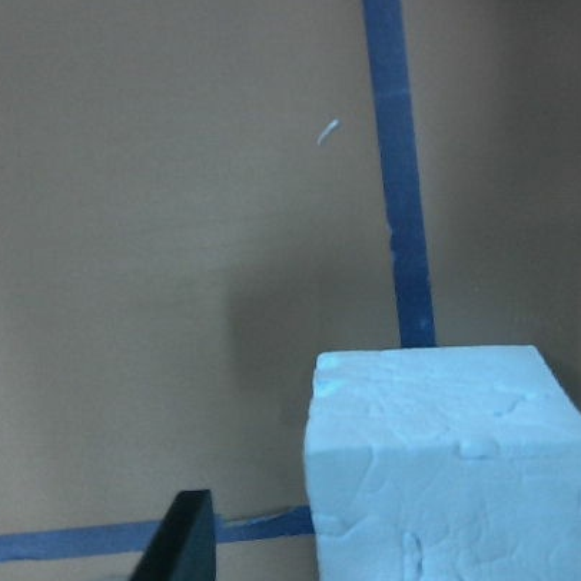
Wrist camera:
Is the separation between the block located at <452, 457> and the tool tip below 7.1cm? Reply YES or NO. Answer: YES
